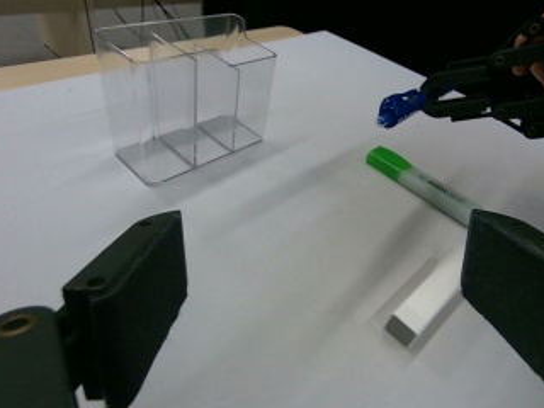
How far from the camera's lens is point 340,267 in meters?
0.261

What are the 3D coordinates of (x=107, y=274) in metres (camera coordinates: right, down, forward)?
(-0.029, 0.013, 0.068)

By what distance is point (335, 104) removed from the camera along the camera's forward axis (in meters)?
0.452

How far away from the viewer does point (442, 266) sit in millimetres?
247

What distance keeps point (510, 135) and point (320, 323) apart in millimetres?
404

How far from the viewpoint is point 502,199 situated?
0.351 m

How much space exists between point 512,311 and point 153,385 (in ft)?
0.561

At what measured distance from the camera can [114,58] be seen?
24.7 centimetres

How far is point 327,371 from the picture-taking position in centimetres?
20.4

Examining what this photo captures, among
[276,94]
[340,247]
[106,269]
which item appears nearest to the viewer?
[106,269]

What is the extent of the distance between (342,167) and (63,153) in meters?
0.242

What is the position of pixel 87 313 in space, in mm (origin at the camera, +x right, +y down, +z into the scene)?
(-31, 19, 64)

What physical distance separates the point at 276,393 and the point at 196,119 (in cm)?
19.9

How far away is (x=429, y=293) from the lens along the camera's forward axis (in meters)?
0.228

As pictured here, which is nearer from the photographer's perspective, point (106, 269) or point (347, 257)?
point (106, 269)

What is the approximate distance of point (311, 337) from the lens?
21.8 centimetres

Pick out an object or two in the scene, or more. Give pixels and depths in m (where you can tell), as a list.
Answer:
- white eraser block [430, 298]: 0.225 m
- clear divided organizer [184, 94]
- green marker [424, 181]: 0.331 m

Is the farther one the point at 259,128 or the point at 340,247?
the point at 259,128
